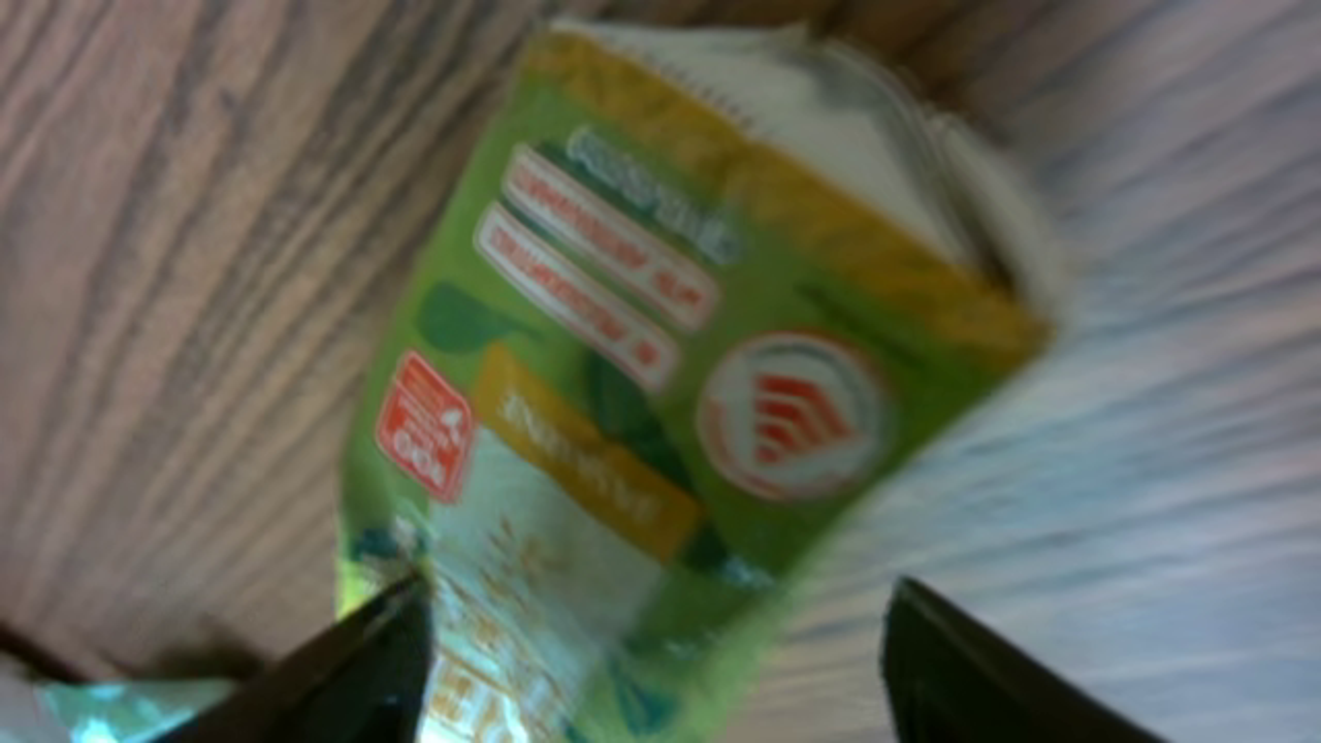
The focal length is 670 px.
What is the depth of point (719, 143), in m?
0.066
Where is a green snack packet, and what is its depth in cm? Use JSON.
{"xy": [709, 322], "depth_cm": 6.9}
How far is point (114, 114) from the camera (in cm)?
11.3
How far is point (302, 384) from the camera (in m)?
0.134
